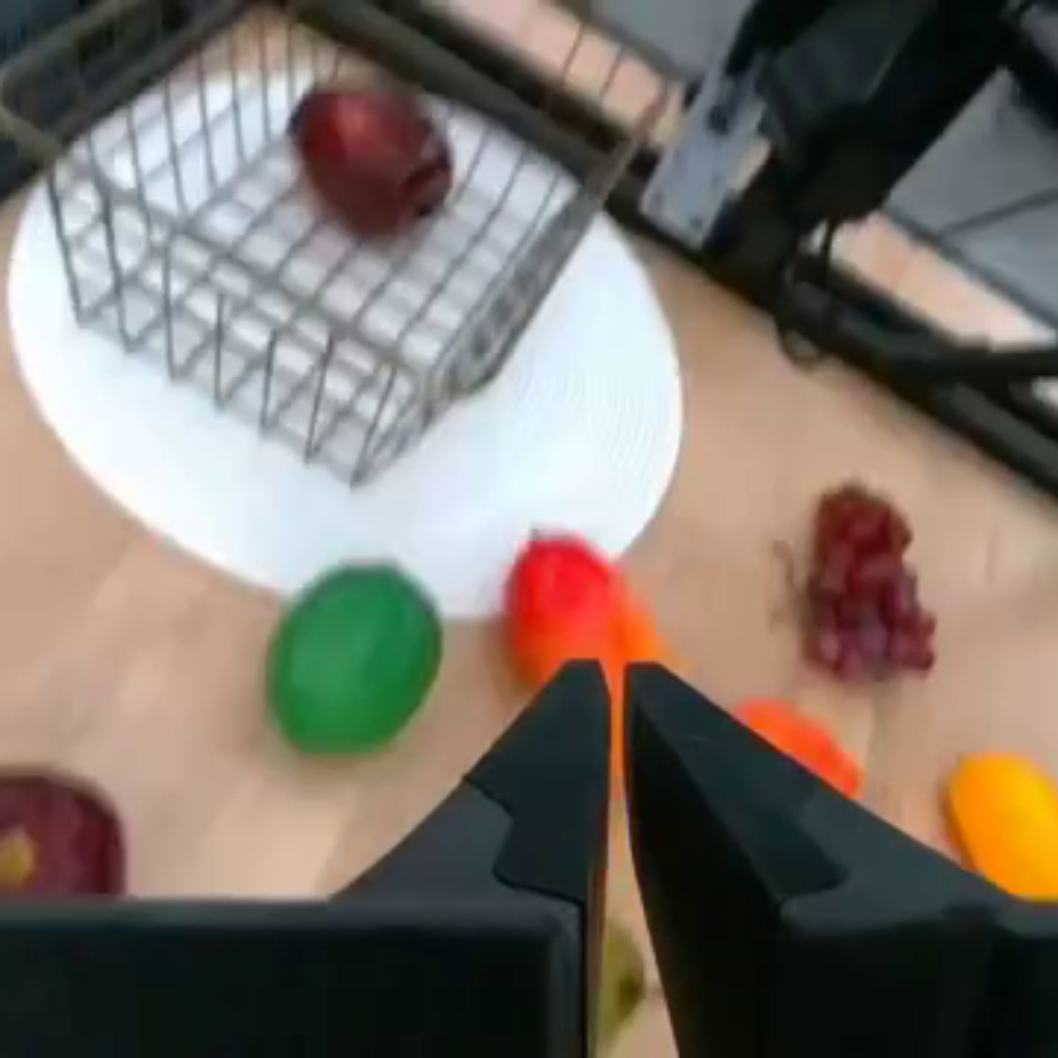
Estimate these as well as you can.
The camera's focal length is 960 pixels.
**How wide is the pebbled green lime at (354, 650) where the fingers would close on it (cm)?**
6.8 cm

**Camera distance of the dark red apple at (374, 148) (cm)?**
48.6 cm

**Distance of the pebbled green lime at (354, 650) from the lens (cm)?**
37.3 cm

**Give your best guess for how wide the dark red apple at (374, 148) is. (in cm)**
6.9 cm

